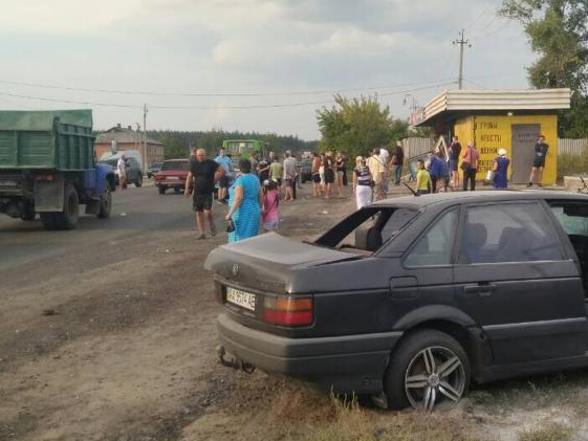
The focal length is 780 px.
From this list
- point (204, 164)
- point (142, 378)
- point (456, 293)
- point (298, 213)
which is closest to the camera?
point (456, 293)

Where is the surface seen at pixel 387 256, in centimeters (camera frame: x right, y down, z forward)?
(59, 22, 489)

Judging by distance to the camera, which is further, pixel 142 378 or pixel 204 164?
pixel 204 164

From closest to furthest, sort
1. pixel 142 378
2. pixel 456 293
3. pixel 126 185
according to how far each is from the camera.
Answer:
pixel 456 293
pixel 142 378
pixel 126 185

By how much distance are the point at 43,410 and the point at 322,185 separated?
2489cm

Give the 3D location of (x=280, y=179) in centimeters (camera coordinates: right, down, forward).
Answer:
(-47, -150, 2880)

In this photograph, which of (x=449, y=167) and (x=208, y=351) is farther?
(x=449, y=167)

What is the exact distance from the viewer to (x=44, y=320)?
857 cm

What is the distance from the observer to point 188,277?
11.3 metres

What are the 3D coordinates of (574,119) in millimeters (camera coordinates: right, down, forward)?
(17692, -6340, 47685)

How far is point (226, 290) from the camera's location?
5.53 meters

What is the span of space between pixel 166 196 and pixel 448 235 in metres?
29.7

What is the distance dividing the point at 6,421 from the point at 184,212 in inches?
732

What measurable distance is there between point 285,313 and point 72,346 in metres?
3.42

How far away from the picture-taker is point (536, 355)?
16.8 feet

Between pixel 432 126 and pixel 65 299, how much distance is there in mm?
32965

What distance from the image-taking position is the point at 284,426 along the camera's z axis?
4.91 m

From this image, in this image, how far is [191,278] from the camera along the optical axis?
11215 mm

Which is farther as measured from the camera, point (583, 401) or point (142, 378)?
point (142, 378)

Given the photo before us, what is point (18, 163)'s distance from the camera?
17.1 metres

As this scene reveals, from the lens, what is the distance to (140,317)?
8594 millimetres

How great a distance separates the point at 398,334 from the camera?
15.6 feet

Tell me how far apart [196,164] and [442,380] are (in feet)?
34.7
